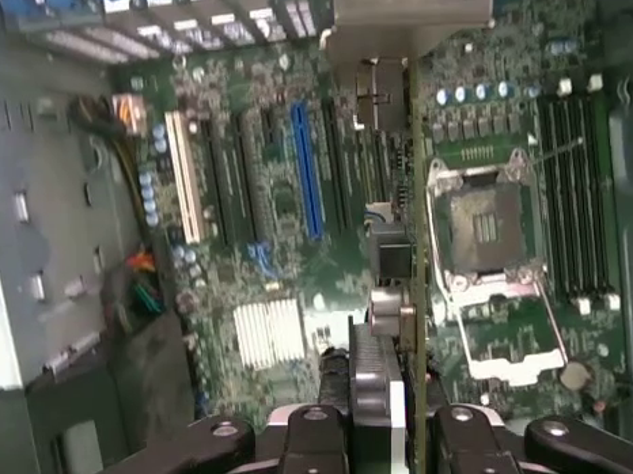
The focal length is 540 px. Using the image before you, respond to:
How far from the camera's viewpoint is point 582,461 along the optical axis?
9.0cm

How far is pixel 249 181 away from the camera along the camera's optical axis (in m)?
0.367

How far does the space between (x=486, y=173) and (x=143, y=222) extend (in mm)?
237

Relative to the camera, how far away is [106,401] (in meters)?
0.269

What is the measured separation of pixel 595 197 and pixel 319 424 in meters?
0.318

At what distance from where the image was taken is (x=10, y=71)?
0.257 meters

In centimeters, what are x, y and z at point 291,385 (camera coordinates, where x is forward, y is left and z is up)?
(38.9, 1.7, -10.5)

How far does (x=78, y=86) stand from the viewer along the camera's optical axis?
32.0 cm

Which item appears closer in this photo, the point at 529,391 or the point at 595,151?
the point at 595,151

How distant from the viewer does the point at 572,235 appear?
0.357 meters

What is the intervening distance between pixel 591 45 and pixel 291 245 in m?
0.243

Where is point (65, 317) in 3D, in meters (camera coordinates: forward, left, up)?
(0.282, 0.127, -0.041)

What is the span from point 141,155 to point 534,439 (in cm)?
33.0

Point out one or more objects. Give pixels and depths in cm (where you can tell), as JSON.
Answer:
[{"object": "CPU socket", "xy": [482, 223], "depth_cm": 36.0}, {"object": "gpu", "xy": [417, 270]}, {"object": "motherboard", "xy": [273, 230], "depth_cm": 37.2}]

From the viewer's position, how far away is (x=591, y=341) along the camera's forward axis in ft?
1.214

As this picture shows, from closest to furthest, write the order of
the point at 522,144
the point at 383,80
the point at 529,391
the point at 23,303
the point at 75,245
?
the point at 383,80, the point at 23,303, the point at 75,245, the point at 522,144, the point at 529,391

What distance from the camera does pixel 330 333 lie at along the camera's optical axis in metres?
0.380

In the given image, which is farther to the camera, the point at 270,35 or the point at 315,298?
the point at 315,298
